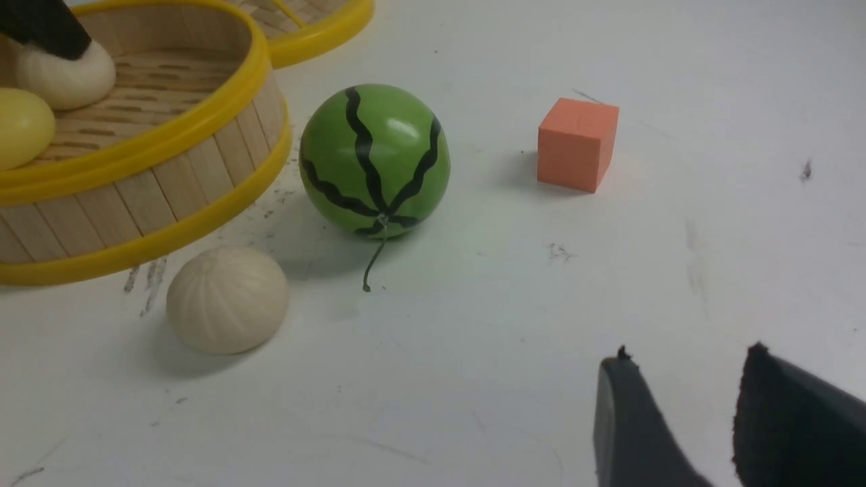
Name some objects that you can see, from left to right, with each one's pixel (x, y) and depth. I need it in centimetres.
- yellow toy bun: [27, 122]; 34.9 cm
- bamboo steamer basket: [193, 127]; 30.7 cm
- white toy bun: [227, 300]; 25.7 cm
- green toy watermelon: [375, 158]; 27.3 cm
- orange cube: [576, 141]; 31.6 cm

